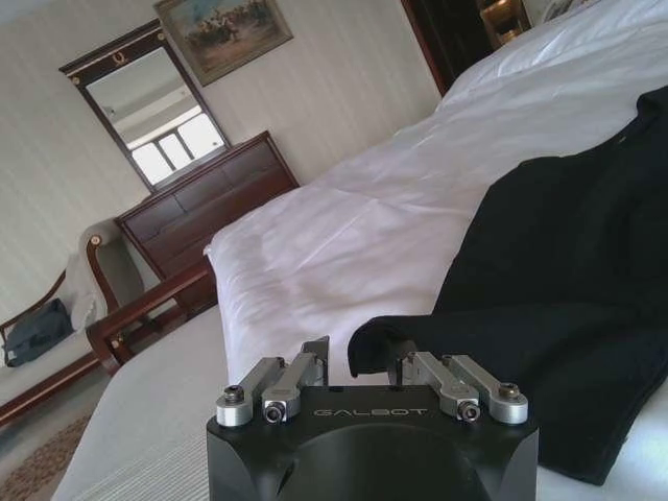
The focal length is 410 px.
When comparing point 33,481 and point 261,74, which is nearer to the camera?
point 33,481

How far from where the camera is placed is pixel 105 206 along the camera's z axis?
118.01 inches

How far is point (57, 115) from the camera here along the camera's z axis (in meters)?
2.809

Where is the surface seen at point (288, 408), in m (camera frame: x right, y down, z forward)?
(-0.015, 0.047, 0.127)

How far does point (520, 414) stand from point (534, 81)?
3.042 feet

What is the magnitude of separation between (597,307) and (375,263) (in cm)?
25.8

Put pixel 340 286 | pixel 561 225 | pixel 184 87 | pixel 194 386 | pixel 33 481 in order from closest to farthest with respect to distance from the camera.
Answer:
pixel 561 225
pixel 340 286
pixel 194 386
pixel 33 481
pixel 184 87

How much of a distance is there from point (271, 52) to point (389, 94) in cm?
101.7

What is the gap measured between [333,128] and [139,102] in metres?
1.458

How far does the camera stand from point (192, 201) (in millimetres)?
2717

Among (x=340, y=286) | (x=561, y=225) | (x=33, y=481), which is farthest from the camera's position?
(x=33, y=481)

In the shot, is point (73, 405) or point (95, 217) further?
point (95, 217)

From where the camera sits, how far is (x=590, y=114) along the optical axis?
55.6cm

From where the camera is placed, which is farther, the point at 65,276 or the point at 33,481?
the point at 65,276

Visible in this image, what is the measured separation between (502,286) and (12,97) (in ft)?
11.474

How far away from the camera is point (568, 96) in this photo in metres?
0.683

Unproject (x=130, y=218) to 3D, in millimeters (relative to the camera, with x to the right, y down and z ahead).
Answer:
(-1317, -245, 2629)

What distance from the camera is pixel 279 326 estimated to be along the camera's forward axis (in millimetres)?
454

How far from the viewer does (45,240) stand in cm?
292.6

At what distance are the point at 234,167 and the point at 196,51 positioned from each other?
98.0cm

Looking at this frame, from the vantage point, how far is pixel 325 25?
3205mm

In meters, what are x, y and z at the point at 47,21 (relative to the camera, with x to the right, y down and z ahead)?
(-1.910, -1.560, 2.702)

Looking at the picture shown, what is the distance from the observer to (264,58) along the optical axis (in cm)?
312.7
